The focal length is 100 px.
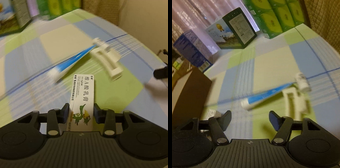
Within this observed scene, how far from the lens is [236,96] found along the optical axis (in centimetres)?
31.1

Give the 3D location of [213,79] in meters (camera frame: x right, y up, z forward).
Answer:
(-0.208, 0.026, 0.448)

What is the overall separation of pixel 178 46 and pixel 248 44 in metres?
0.397

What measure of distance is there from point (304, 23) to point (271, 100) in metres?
0.533

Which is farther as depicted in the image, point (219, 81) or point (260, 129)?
point (219, 81)

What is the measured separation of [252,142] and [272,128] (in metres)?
0.167

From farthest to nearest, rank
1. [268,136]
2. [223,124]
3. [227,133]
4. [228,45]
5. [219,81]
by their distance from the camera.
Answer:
[228,45] → [219,81] → [227,133] → [268,136] → [223,124]

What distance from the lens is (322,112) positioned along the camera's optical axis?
169 mm

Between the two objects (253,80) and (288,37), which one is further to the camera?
(288,37)

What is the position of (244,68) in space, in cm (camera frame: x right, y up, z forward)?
(-4.5, 6.3, 38.1)

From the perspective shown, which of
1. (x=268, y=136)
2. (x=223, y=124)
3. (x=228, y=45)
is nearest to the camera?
(x=223, y=124)

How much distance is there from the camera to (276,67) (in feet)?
1.005

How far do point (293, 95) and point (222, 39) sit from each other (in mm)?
502

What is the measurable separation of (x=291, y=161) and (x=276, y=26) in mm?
475

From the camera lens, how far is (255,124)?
22.6 cm

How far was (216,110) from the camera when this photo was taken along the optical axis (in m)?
0.316

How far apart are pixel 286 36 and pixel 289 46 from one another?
0.084 metres

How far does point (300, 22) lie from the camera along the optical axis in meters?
0.400

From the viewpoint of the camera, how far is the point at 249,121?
237 mm

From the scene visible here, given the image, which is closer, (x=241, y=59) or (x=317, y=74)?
(x=317, y=74)

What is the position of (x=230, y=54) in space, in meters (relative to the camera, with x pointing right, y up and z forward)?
(-0.140, 0.169, 0.518)

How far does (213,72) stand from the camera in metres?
0.488

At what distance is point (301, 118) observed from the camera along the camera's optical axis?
18.4 centimetres
